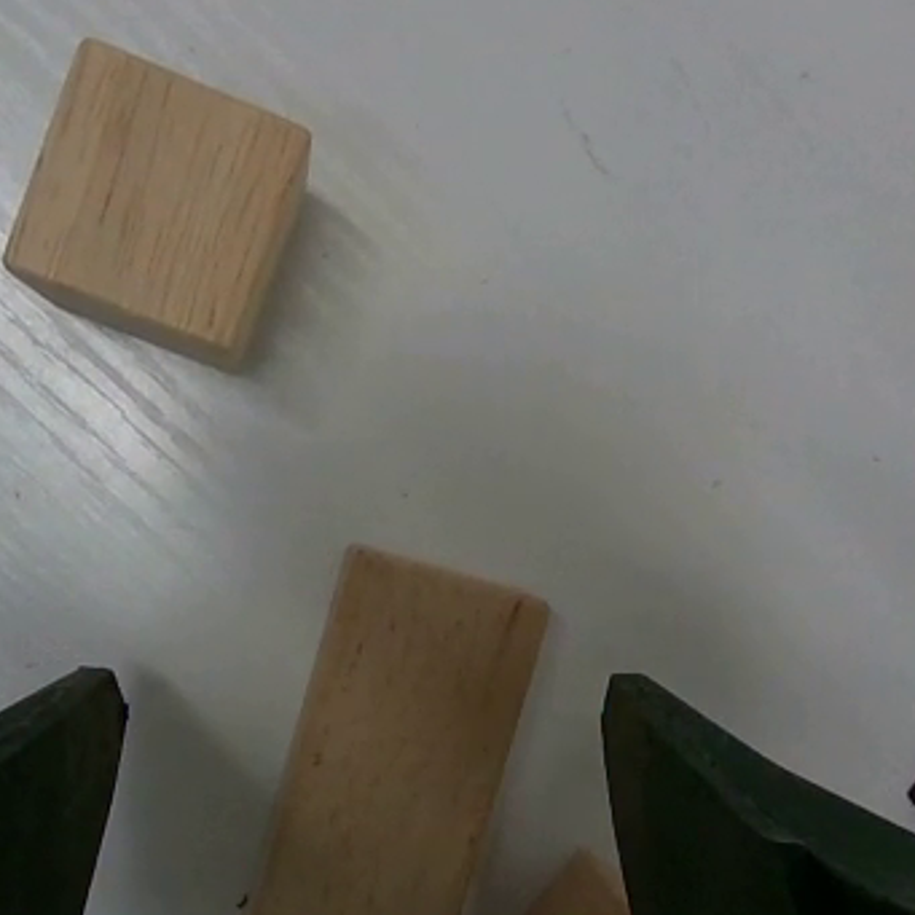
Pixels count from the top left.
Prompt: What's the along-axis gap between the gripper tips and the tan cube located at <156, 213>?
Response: 1.3 inches

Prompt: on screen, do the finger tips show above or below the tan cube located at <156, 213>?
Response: below

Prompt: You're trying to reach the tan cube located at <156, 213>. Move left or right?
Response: left

